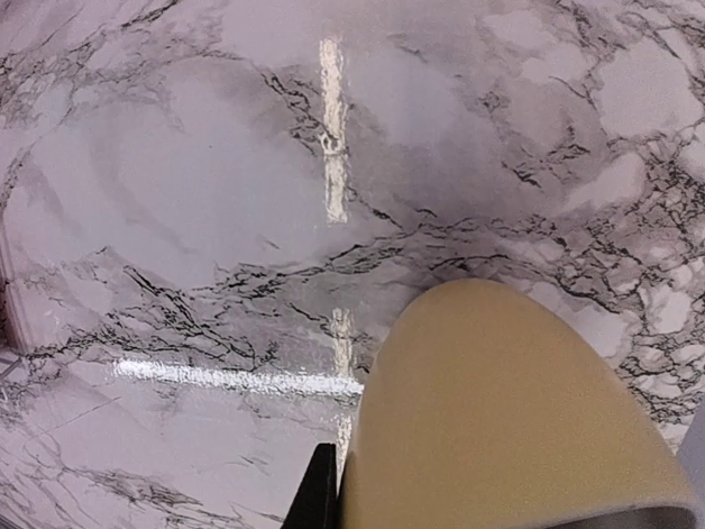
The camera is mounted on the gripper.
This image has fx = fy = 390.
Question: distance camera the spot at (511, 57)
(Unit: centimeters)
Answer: It's 11.6 centimeters away.

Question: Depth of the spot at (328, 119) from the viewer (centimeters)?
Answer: 12.9 centimeters or so.

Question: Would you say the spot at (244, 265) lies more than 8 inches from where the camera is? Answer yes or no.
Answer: No

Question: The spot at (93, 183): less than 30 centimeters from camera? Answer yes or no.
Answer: Yes

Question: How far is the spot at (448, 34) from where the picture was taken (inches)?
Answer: Approximately 4.6 inches.

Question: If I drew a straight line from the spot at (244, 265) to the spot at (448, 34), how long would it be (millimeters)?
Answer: approx 115 millimeters

